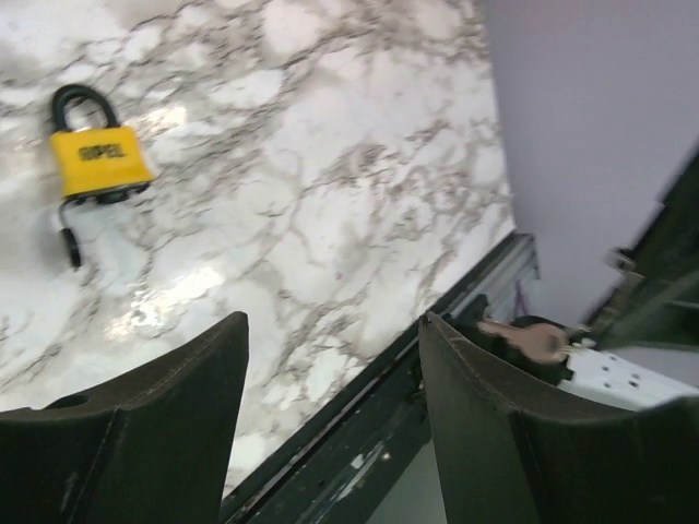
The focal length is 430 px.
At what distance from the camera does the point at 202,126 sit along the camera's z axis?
312 mm

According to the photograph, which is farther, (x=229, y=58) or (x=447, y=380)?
(x=229, y=58)

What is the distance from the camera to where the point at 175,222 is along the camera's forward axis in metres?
0.30

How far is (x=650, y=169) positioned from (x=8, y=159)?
0.72 metres

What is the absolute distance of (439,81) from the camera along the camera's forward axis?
0.54 metres

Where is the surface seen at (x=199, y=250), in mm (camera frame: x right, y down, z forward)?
(-113, -12, 315)

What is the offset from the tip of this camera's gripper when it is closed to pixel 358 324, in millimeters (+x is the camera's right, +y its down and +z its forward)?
(13, 41, 298)

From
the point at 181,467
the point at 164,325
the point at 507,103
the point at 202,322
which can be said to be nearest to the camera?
the point at 181,467

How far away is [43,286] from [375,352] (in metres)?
0.31

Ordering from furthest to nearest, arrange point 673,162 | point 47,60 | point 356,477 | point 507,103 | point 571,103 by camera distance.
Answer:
1. point 507,103
2. point 571,103
3. point 673,162
4. point 356,477
5. point 47,60

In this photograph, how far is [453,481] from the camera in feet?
0.32

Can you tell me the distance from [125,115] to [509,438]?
0.30 meters

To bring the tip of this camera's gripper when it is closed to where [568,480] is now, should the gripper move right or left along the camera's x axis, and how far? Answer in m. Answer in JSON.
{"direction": "right", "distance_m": 0.033}

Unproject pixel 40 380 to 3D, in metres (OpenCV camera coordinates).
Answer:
(-0.181, 0.066, 0.246)

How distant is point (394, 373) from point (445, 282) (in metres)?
0.15

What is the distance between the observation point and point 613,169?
0.63 m

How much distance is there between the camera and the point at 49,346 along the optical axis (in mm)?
249

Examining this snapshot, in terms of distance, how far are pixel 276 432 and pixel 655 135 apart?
62.1 cm

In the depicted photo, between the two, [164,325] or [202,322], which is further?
[202,322]

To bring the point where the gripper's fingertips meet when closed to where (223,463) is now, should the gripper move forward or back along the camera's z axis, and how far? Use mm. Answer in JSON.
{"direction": "back", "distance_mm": 33}

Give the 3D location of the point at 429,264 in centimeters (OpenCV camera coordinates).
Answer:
(9.8, -0.3, 54.1)

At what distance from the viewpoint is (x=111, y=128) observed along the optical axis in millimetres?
252

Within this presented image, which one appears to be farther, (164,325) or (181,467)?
(164,325)

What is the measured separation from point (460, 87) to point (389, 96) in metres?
0.16

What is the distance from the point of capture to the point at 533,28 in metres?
0.62

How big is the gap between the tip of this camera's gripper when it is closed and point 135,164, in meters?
0.18

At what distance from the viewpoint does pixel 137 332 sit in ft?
0.93
